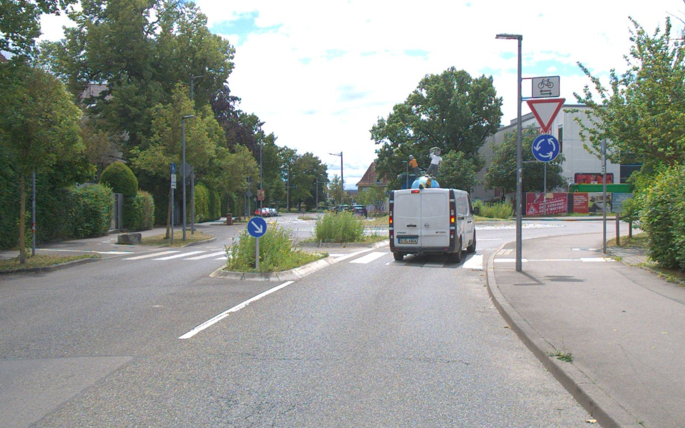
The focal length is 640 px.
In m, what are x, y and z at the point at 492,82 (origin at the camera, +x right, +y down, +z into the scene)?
(17.70, -14.80, 75.26)

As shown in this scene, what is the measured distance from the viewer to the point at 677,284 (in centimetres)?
1119

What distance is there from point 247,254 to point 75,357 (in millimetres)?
7387

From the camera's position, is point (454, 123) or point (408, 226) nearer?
point (408, 226)

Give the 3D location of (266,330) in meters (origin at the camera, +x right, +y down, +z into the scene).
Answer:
(-0.94, 1.37, 7.88)

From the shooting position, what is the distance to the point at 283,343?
7.08 metres

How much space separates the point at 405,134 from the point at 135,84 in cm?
3728

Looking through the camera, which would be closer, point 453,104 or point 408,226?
point 408,226

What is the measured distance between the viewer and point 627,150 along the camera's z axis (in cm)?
2162

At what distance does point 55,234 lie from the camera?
992 inches

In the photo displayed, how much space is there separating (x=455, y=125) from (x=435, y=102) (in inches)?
132

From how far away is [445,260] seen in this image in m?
17.8

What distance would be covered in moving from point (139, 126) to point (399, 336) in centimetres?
4120

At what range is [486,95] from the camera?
73.0 m

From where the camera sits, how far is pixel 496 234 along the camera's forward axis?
94.1ft

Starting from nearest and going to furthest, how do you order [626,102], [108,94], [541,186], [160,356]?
[160,356] < [626,102] < [108,94] < [541,186]

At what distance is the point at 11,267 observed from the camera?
1541cm

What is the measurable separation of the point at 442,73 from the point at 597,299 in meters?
65.3

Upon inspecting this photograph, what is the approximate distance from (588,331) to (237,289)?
5.94 m

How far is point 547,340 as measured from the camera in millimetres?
6956

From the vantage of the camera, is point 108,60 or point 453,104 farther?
point 453,104

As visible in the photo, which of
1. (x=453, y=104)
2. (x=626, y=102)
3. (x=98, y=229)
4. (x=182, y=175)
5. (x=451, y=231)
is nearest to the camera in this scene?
(x=451, y=231)

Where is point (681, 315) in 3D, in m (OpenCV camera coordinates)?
(4.37, 1.25, 8.25)
